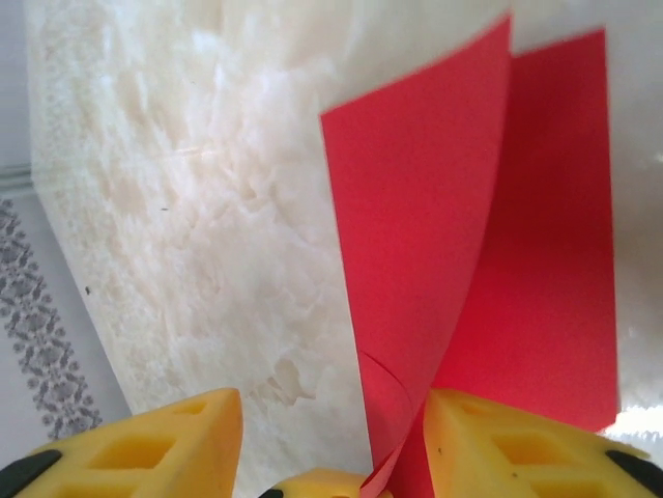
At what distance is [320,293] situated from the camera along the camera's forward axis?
0.610 ft

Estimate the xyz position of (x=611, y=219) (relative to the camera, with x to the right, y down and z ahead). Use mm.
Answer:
(66, -8, 95)

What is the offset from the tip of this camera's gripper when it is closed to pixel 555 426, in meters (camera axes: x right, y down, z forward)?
(0.039, -0.005, -0.023)

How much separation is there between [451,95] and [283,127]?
7.9cm

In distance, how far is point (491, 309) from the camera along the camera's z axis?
123mm

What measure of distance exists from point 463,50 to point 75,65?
0.354 m

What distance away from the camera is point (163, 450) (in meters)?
0.070

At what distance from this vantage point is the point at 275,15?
15.6cm

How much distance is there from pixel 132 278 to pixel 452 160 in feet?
1.181

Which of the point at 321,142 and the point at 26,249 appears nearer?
the point at 321,142

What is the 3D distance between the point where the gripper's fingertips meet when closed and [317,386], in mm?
123

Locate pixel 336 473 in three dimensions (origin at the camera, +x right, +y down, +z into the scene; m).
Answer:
(0.002, 0.109, 0.201)

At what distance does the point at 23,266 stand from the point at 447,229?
72.1 centimetres

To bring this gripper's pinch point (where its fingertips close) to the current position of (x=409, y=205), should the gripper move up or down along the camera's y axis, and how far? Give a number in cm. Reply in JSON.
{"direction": "up", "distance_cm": 5.1}

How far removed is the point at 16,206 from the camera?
25.32 inches

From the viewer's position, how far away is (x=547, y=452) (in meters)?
0.069

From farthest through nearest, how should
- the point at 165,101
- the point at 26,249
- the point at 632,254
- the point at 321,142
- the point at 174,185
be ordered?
the point at 26,249 > the point at 174,185 > the point at 165,101 > the point at 321,142 > the point at 632,254

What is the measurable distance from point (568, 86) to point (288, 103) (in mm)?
104

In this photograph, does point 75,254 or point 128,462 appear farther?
point 75,254

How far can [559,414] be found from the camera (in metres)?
0.117

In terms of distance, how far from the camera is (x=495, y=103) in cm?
10.6

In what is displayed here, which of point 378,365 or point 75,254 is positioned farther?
point 75,254

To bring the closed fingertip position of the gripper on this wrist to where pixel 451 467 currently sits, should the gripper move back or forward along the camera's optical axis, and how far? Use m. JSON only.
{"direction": "back", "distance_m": 0.018}

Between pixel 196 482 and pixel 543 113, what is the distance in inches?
4.24

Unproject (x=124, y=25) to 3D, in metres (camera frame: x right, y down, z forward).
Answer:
(-0.129, -0.141, 0.250)

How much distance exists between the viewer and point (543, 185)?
103 mm

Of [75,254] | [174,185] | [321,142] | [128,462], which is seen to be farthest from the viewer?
[75,254]
